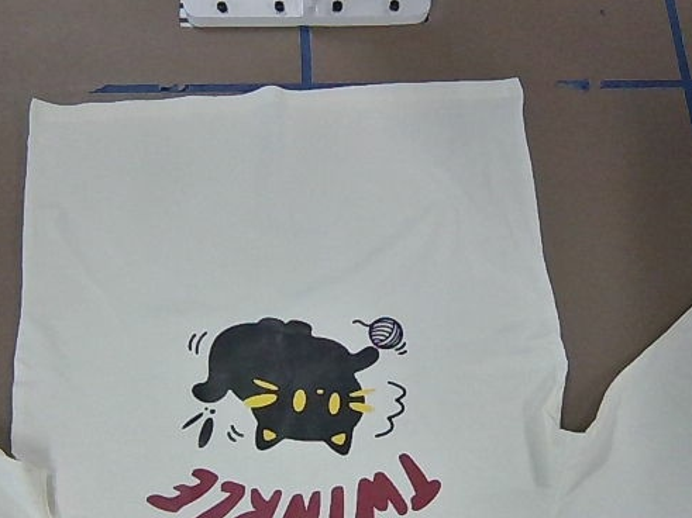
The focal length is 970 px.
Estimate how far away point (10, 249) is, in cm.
90.0
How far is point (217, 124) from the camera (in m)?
0.965
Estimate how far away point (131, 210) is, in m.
0.922
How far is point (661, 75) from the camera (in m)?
1.023
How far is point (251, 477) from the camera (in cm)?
82.2
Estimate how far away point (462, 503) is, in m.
0.819
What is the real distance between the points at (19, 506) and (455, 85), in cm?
58.3
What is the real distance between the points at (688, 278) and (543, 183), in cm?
16.7
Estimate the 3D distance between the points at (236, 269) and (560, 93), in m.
0.389
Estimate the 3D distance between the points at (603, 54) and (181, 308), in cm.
52.0
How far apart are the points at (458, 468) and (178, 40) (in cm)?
53.7
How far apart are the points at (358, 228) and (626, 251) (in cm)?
25.7
